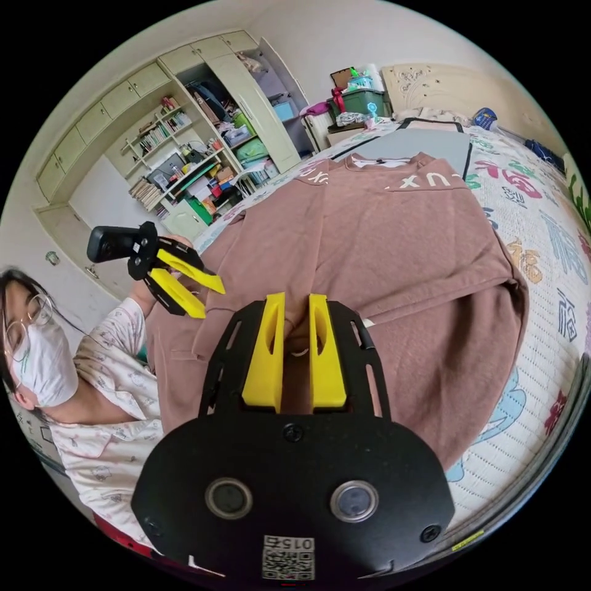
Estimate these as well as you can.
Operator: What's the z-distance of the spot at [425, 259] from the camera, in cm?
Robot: 17.2 cm
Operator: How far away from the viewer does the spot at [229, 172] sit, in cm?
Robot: 211.9 cm
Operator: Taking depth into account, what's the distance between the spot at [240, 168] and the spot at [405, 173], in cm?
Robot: 264.8 cm
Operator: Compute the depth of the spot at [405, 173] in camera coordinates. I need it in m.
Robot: 0.303 m
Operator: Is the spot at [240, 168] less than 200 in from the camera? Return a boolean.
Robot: true
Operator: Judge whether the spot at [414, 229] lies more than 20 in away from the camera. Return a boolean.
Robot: false
